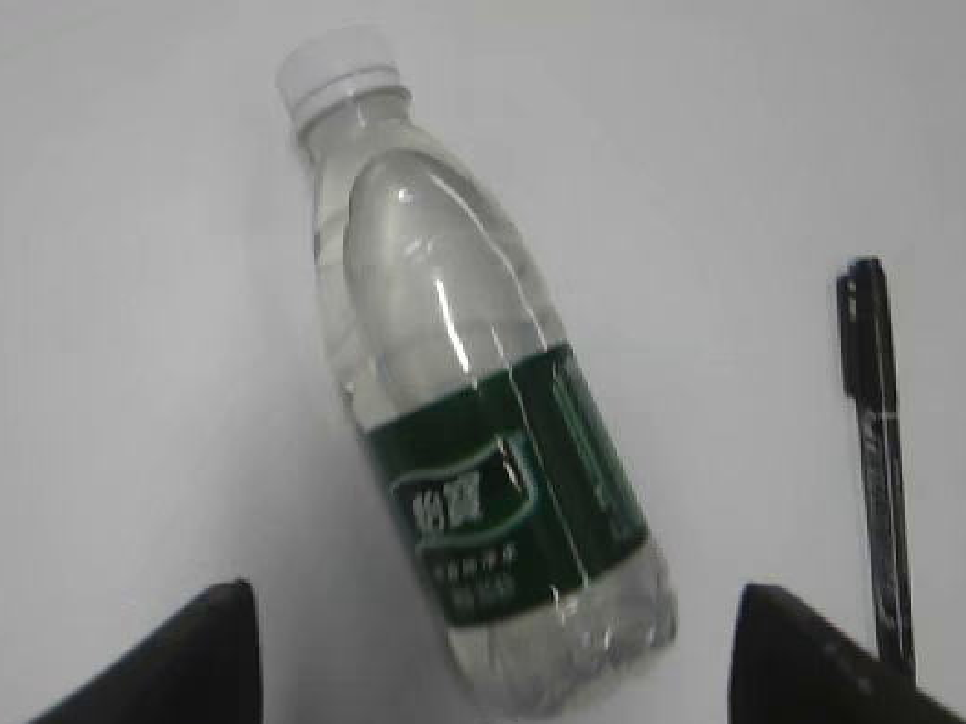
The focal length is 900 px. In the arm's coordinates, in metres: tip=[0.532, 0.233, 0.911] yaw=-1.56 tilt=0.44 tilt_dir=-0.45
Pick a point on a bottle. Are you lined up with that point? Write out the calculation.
Bottle: at (474, 462)
Going straight down, the gripper lands at: (385, 542)
Gap right in the image ≈ 0.015 m
Gap up in the image ≈ 0.025 m
Image right, in the arm's axes = (cos(yaw), sin(yaw)) = (cos(-1.56), sin(-1.56)) = (0.011, -1.000)
Image up, in the arm's axes = (-sin(yaw), cos(yaw)) = (1.000, 0.011)
Move = gap right * image right + gap up * image up = 0.015 * (0.011, -1.000) + 0.025 * (1.000, 0.011) = (0.025, -0.015) m
Goal = tip + move = (0.532, 0.233) + (0.025, -0.015) = (0.557, 0.218) m
Length of the move = sqrt(0.025^2 + (-0.015)^2) = 0.029 m
Lined up (within 0.02 m)? 0.029 >= 0.02, so no
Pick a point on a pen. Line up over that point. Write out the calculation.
Pen: at (876, 469)
Going straight down, the gripper lands at: (385, 542)
Gap right in the image ≈ 0.153 m
Gap up in the image ≈ 0.020 m
Image right, in the arm's axes = (cos(yaw), sin(yaw)) = (cos(-1.56), sin(-1.56)) = (0.011, -1.000)
Image up, in the arm's axes = (-sin(yaw), cos(yaw)) = (1.000, 0.011)
Move = gap right * image right + gap up * image up = 0.153 * (0.011, -1.000) + 0.020 * (1.000, 0.011) = (0.022, -0.153) m
Goal = tip + move = (0.532, 0.233) + (0.022, -0.153) = (0.554, 0.080) m
Length of the move = sqrt(0.022^2 + (-0.153)^2) = 0.155 m
Lined up before the move (within 0.02 m)? 0.155 >= 0.02, so no
